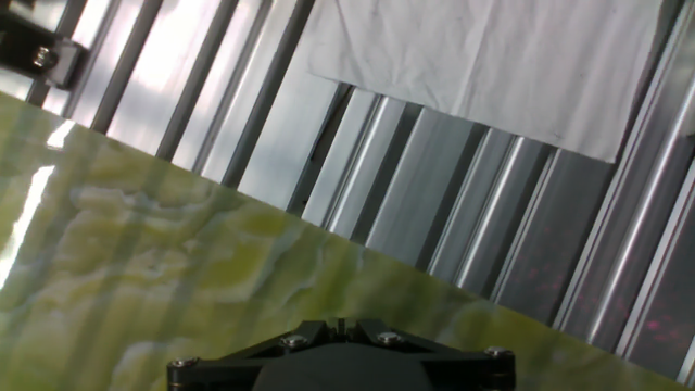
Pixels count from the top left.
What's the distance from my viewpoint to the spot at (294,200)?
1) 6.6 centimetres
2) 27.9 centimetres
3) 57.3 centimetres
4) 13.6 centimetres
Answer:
2
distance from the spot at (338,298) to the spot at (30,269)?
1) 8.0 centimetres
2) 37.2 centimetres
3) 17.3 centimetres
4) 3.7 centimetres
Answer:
3
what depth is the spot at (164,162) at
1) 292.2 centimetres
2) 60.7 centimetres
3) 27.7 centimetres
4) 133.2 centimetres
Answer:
3
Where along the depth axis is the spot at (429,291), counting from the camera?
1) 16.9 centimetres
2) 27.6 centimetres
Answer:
2
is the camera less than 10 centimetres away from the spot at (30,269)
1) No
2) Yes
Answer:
1
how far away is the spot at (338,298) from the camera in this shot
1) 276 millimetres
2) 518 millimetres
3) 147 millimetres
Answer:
1
